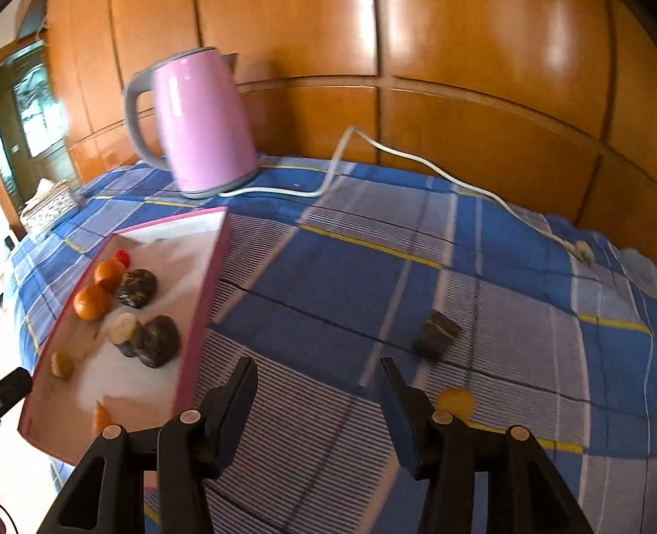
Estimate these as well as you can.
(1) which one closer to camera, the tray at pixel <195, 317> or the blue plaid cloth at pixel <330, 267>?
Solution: The tray
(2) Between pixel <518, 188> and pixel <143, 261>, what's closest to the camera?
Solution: Pixel <143, 261>
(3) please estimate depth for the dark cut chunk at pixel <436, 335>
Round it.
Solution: Approx. 18 centimetres
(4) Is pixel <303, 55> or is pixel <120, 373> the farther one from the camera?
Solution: Pixel <303, 55>
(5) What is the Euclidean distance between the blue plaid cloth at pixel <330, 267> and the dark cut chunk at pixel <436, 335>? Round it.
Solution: Approx. 13 centimetres
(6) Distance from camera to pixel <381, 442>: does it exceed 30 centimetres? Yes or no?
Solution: No
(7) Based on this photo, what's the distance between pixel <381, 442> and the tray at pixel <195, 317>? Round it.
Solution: Approx. 16 centimetres
